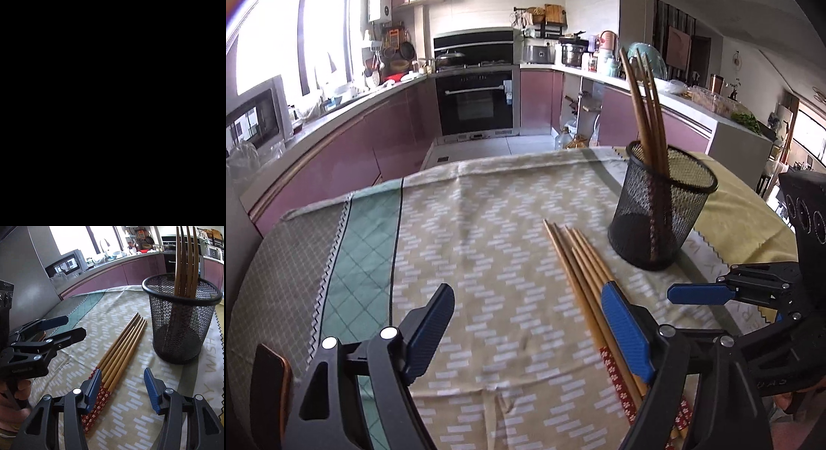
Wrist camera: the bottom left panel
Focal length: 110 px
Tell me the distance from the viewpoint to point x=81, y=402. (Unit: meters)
0.066 m
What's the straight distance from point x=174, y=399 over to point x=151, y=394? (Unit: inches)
1.0 in
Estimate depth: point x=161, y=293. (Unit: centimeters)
7.3 cm
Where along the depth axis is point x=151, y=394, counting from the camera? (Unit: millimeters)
79 mm
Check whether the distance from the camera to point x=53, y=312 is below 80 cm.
Yes
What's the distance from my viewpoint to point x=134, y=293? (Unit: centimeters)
29.2 cm
